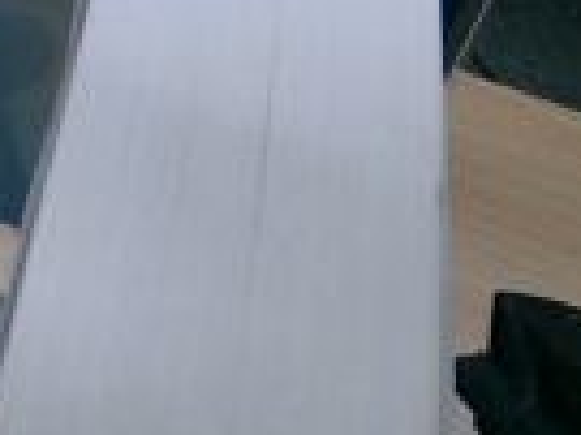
What is the depth value of the page block at pixel (238,213)?
8.1 centimetres
Any idea how far the spot at pixel (2,264) is from the page block at pixel (238,213)?
27.8 centimetres
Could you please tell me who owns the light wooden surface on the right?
Sorry, the photo can't show that.
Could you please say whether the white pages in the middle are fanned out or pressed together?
The pages are pressed closely together.
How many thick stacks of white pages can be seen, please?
Just one.
